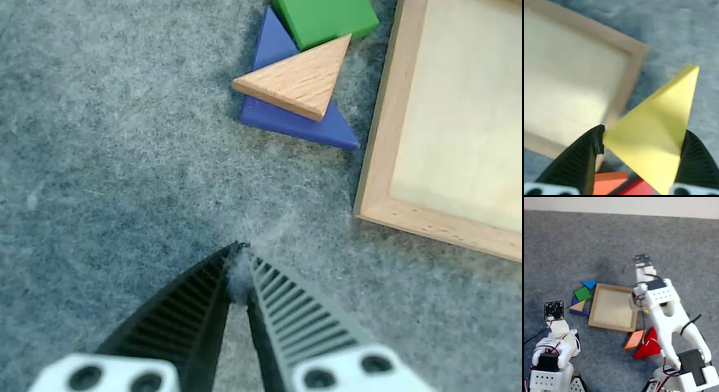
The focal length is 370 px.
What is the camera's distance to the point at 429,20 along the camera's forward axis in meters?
0.157

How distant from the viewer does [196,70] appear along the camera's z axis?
147 millimetres

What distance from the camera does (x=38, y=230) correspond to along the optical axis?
13.3cm

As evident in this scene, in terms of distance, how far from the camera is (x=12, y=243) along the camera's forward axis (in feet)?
0.433

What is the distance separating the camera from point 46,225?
13.4cm

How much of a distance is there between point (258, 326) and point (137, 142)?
0.085 metres

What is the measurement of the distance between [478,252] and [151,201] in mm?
130

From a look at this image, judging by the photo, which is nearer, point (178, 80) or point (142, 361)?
point (142, 361)

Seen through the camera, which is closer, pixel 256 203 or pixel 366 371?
pixel 366 371

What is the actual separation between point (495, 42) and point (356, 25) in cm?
6.5

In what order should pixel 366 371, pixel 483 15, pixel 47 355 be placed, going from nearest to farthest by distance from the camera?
pixel 366 371
pixel 47 355
pixel 483 15

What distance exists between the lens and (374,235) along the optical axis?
144 mm

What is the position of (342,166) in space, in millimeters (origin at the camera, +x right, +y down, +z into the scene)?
(33, -12, 147)

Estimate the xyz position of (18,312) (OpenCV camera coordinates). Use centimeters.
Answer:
(-8.5, 4.1, 12.9)

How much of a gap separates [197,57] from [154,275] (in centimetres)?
8.6

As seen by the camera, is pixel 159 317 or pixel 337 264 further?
pixel 337 264

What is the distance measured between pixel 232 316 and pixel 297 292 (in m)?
0.045

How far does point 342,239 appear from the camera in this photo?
143 millimetres

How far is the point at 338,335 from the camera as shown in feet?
0.271

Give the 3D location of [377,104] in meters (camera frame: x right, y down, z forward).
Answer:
(0.046, -0.036, 0.147)

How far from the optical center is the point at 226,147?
0.144m

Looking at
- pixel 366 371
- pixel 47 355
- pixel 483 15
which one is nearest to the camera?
pixel 366 371

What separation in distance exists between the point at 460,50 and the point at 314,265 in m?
0.110
